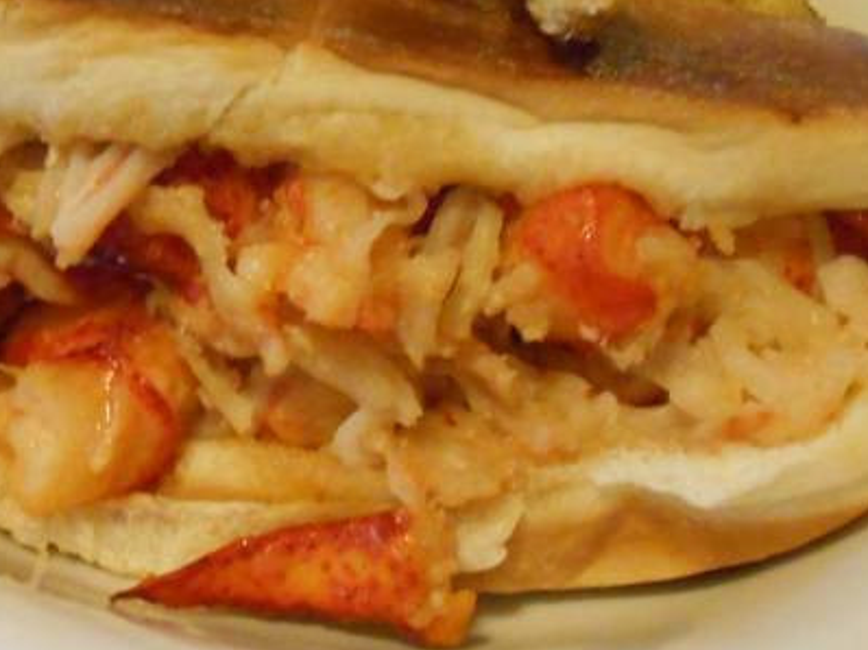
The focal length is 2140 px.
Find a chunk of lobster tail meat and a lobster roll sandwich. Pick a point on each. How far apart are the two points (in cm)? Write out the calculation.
Chunk of lobster tail meat: pixel (332, 576), depth: about 23.1 cm
Lobster roll sandwich: pixel (288, 245), depth: about 23.5 cm
Offset in the image plane: about 3.6 cm
Depth offset = 23.5 - 23.1 = 0.4 cm
Total distance = sqrt(offset in the image plane^2 + depth offset^2) = sqrt(3.6^2 + 0.4^2) = 3.6 cm
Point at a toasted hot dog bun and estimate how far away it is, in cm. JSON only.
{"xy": [278, 59], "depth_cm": 23.1}
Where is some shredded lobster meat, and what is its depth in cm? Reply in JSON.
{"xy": [297, 302], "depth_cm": 23.1}
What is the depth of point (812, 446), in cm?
23.3
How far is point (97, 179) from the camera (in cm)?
23.6
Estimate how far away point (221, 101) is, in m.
0.231
